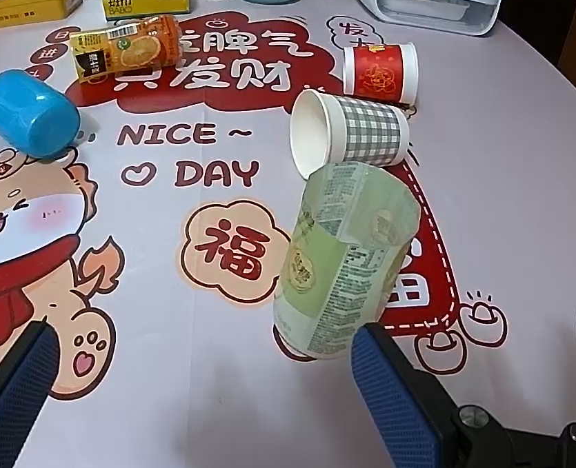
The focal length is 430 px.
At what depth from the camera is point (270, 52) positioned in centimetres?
50.7

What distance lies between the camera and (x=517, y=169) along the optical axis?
40.5 cm

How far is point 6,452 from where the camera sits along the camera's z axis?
6.7cm

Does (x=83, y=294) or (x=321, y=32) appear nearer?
(x=83, y=294)

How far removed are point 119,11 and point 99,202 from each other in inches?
15.99

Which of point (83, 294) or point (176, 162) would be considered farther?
point (176, 162)

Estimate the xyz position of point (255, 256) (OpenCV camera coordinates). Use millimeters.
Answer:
(-22, 15, 296)

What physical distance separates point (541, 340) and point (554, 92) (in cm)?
47.5

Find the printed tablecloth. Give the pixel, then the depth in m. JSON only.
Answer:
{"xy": [203, 438], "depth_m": 0.211}

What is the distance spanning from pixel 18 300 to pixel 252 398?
0.559ft

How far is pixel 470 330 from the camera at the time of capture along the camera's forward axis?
27.5 cm

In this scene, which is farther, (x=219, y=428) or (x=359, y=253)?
(x=219, y=428)

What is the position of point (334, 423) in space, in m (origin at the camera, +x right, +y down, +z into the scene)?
(0.031, 0.108, 0.226)

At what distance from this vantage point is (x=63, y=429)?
0.648 feet

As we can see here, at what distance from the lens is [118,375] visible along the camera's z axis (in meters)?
0.226

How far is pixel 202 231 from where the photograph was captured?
305mm

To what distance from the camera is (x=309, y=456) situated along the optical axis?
0.212 metres

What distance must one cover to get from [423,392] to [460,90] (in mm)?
508

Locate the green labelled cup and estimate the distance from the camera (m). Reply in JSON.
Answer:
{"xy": [345, 262], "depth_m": 0.184}
